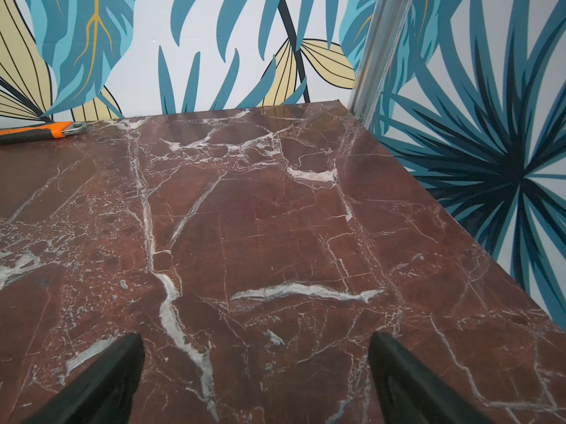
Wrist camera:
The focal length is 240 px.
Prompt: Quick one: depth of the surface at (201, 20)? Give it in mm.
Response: 326

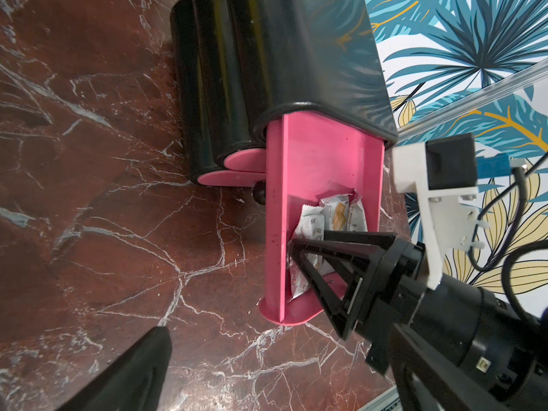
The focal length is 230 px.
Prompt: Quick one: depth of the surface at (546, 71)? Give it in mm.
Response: 590

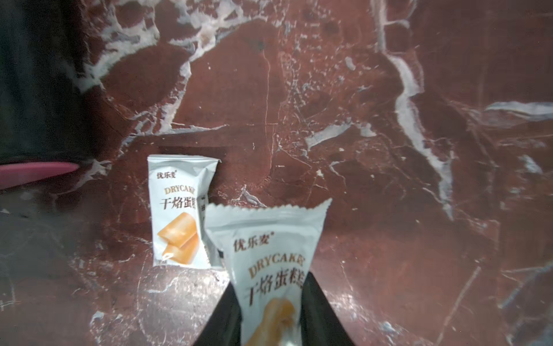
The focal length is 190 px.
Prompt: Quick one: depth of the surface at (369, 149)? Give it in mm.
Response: 139

